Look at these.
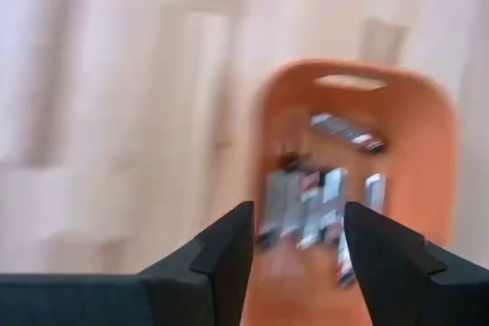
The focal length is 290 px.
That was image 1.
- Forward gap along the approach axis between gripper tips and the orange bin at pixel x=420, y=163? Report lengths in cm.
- about 7 centimeters
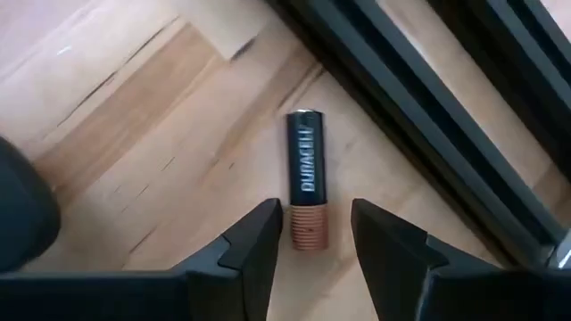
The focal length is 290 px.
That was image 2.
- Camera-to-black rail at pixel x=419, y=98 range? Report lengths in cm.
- about 10 centimeters
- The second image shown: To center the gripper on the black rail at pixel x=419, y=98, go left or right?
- right
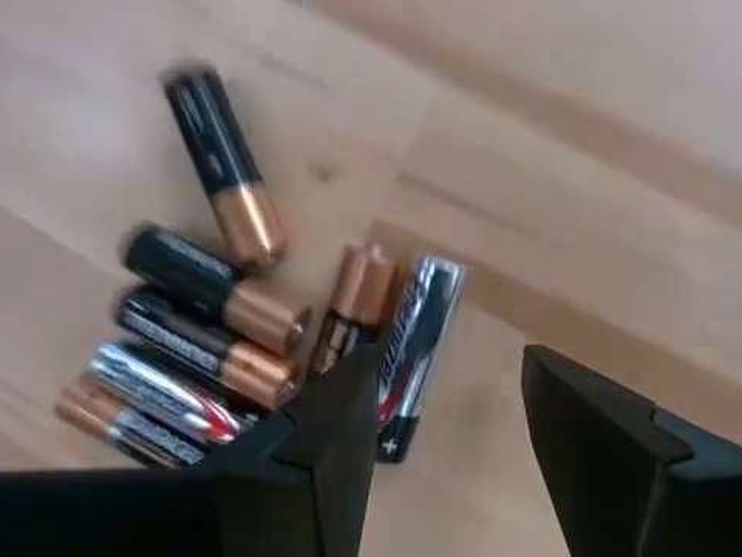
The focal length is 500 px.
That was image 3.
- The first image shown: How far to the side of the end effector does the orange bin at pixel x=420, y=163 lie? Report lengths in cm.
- 8 centimeters to the right
